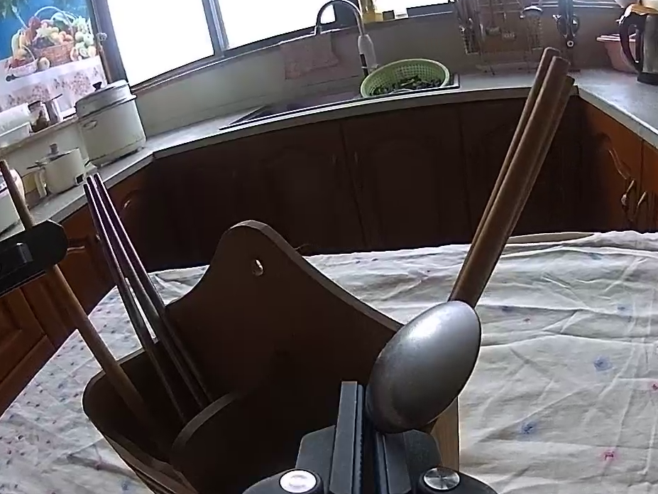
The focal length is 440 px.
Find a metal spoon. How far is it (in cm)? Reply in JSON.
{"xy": [426, 369], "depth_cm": 9.5}
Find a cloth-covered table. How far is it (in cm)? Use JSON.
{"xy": [635, 362], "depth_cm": 28.0}
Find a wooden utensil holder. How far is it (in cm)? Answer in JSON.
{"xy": [266, 333], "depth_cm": 16.7}
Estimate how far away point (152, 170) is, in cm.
142.3
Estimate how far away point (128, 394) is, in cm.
17.3
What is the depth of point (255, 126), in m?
1.295
